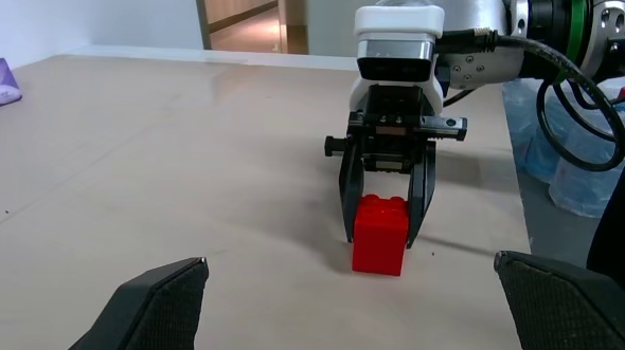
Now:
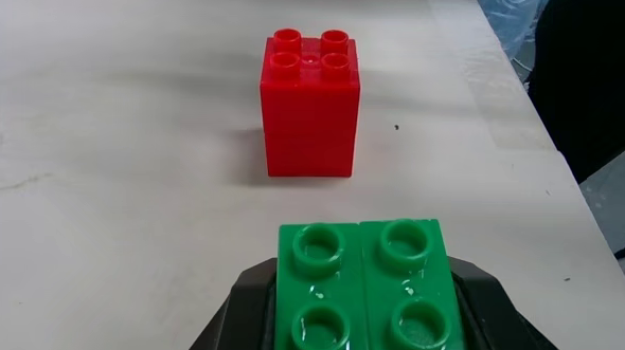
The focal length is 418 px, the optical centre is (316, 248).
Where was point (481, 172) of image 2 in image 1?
[479, 288]
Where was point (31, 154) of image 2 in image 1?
[229, 237]
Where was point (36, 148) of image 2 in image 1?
[232, 234]
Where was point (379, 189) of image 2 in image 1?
[413, 287]
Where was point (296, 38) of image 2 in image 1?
[376, 199]
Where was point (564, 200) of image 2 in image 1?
hidden
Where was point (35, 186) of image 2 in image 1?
[229, 253]
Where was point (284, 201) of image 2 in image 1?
[357, 283]
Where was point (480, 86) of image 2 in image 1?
[498, 238]
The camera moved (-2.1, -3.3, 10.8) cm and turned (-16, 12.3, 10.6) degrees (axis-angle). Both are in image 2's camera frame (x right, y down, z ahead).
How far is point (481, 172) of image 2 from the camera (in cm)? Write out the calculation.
Same point in image 1: (479, 288)
Lens distortion: small
With the camera's turn undone = (479, 288) rotated by (16, -12.3, -10.6) degrees = (378, 150)
Disparity in x = 378 − 481 = -103 px
Pixels from centre = 378 − 316 = 62 px
Depth = (focal length × move right − pixels from centre × move ahead) ÷ disparity = (418 × (-2.1) − 62 × 10.8) ÷ (-103) = (-877.8 − 669.6) ÷ (-103) = -1547.4 ÷ (-103) = 15.0 cm
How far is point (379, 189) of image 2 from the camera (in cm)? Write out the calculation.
Same point in image 1: (413, 287)
Lens distortion: small
With the camera's turn undone = (413, 287) rotated by (16, -12.3, -10.6) degrees = (317, 160)
Disparity in x = 317 − 379 = -62 px
Pixels from centre = 317 − 316 = 1 px
Depth = (focal length × move right − pixels from centre × move ahead) ÷ disparity = (418 × (-2.1) − 1 × 10.8) ÷ (-62) = (-877.8 − 10.8) ÷ (-62) = -888.6 ÷ (-62) = 14.3 cm
